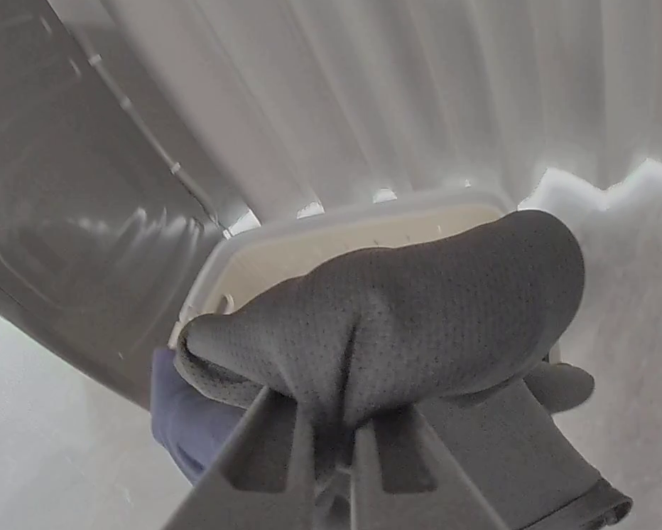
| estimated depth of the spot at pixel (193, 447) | 32 cm |
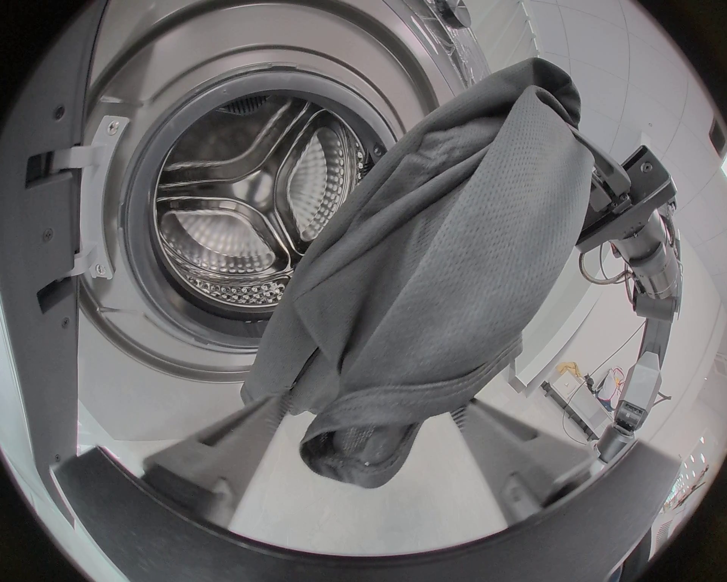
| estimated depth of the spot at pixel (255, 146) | 30 cm |
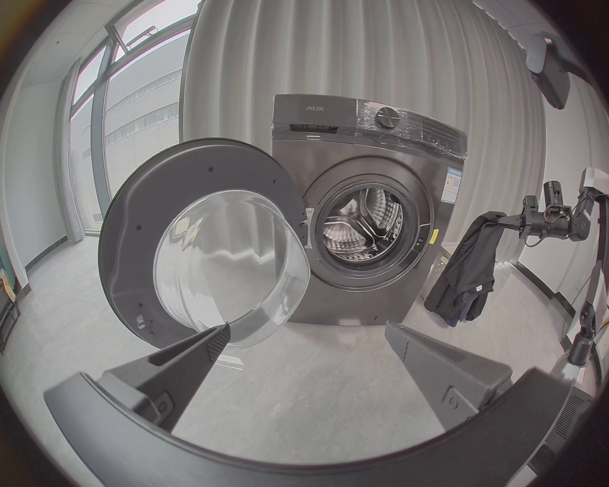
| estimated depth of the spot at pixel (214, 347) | 8 cm |
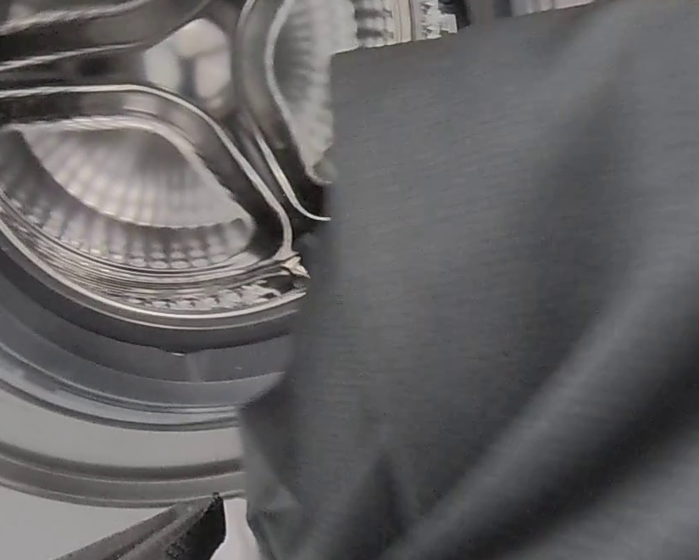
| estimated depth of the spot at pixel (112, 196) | 43 cm |
